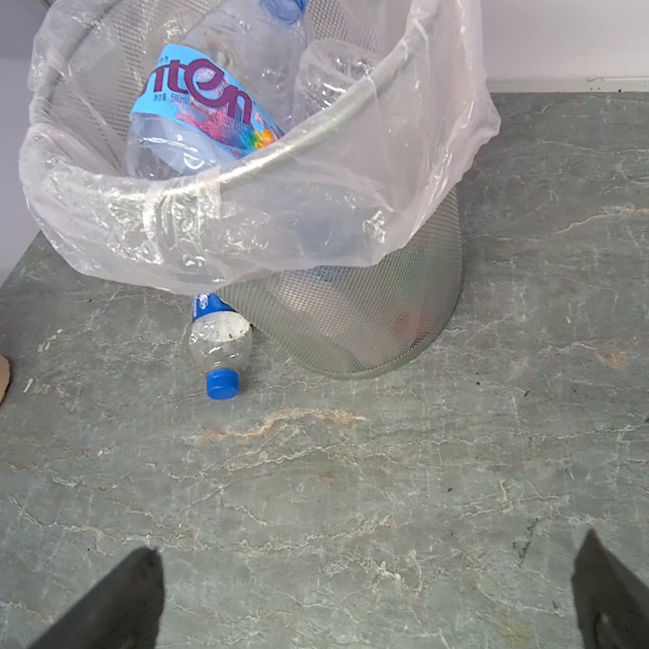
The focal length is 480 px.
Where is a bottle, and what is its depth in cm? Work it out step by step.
Pixel: (219, 330)
Opposite edges: (188, 342), (248, 352)
Size in the image = √((248 − 188)² + (352 − 342)²) = 61 px
Real size ≈ 5.9 cm
Distance = focal length × real size / size in the image = 480 × 5.9 / 61 = 46.4 cm
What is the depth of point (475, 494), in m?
0.383
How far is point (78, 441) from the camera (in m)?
0.521
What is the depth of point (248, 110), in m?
0.291
